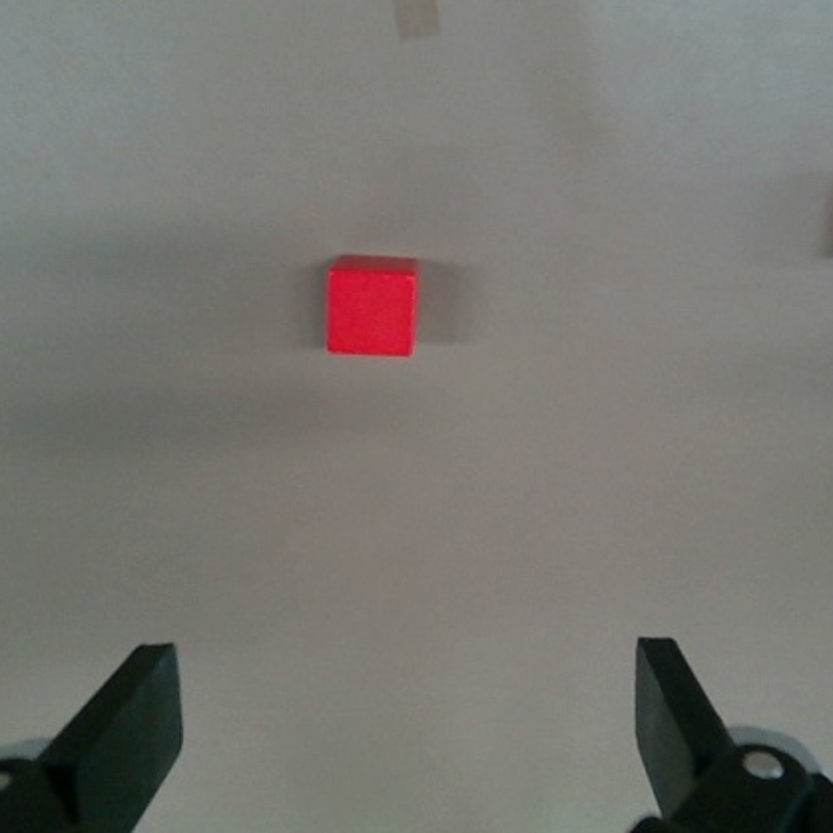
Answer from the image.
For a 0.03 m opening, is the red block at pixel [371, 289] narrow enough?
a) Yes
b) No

b

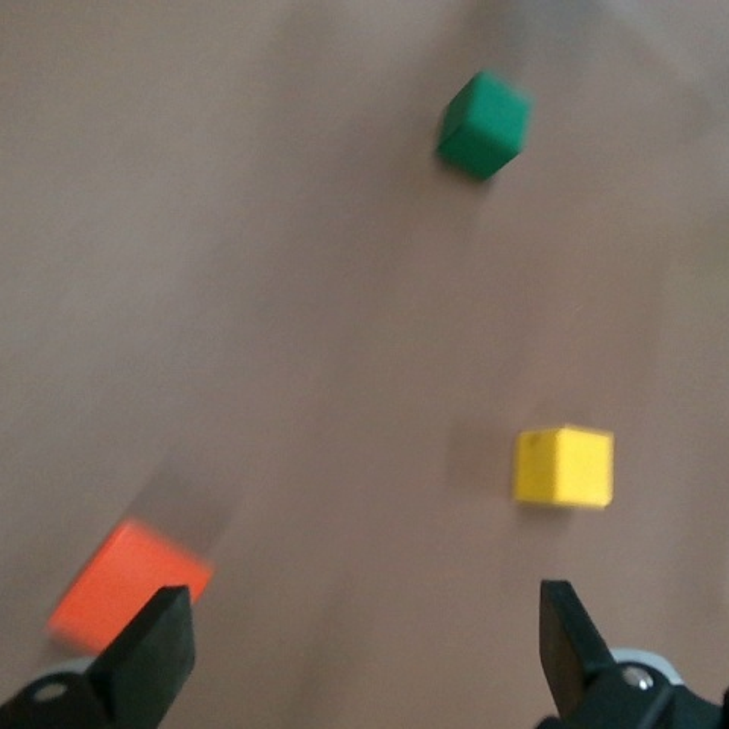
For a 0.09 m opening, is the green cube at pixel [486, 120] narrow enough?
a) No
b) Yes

b

